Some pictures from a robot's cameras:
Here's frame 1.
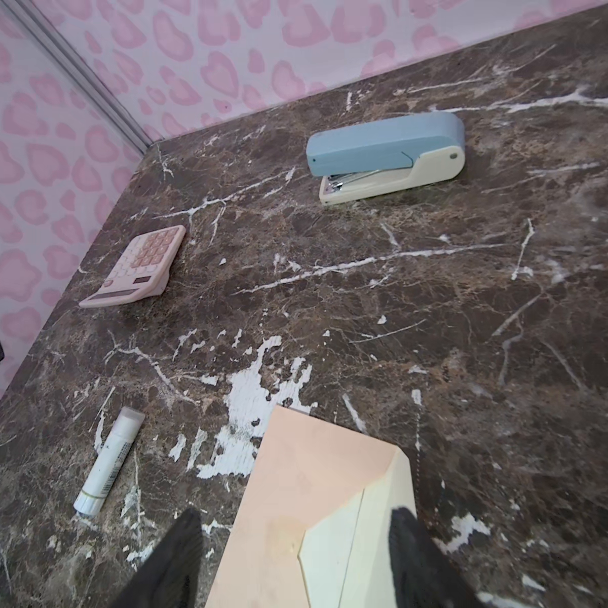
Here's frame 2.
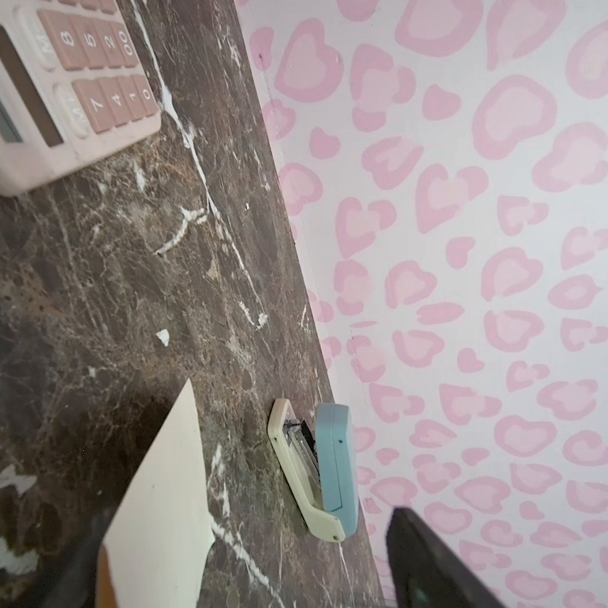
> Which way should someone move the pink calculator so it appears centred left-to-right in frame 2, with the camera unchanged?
Right
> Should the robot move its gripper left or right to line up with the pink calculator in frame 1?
Left
